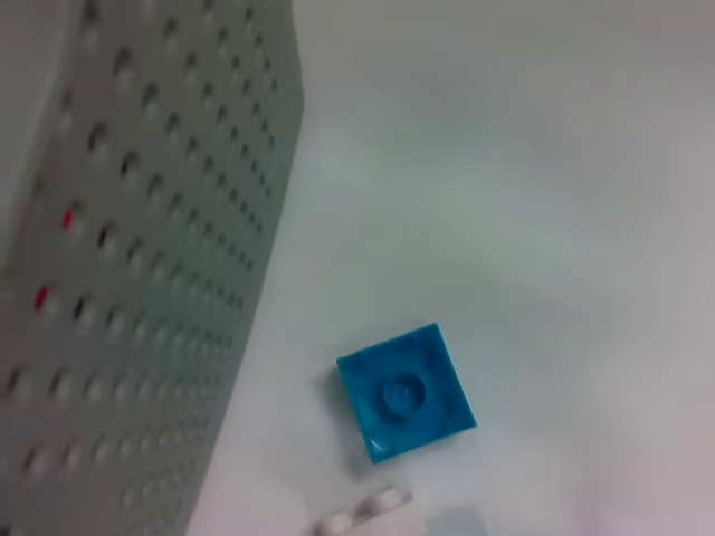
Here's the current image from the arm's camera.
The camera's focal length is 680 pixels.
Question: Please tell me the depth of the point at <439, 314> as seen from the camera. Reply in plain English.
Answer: The distance from the camera to the point at <439, 314> comes out to 8.3 inches.

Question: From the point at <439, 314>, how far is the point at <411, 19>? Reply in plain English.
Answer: The vector from the point at <439, 314> to the point at <411, 19> has a length of 3.9 inches.

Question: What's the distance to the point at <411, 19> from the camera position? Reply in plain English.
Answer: The point at <411, 19> lies at roughly 8.9 inches from the camera.

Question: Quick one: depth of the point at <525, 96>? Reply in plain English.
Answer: From the lens, the point at <525, 96> is about 8.7 inches away.

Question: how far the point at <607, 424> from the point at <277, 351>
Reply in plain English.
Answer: The distance from the point at <607, 424> to the point at <277, 351> is 4.0 inches.

